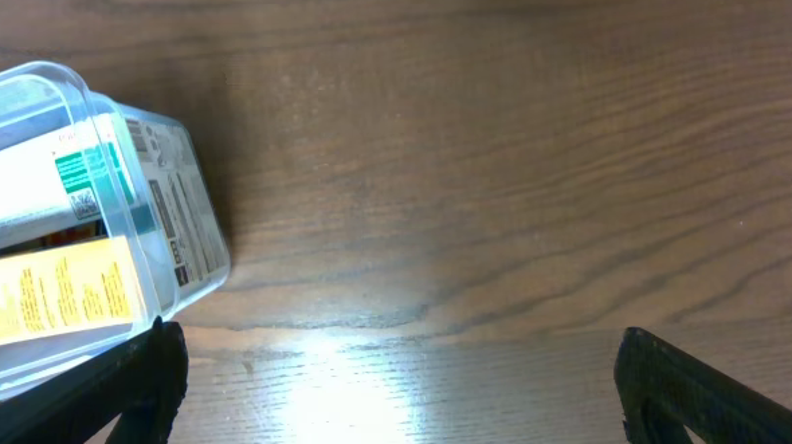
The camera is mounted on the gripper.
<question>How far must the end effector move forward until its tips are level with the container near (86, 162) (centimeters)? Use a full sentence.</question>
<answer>In the pointing direction, the distance still to close between the jaws and the container near (86, 162) is 10.4 centimeters.</answer>
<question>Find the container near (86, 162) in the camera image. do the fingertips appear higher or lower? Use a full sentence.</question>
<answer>The fingertips are lower in the camera image.</answer>
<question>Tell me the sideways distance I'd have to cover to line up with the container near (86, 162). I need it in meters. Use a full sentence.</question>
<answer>The TCP must translate sideways to align with the container near (86, 162), by 0.136 meters to the left.</answer>
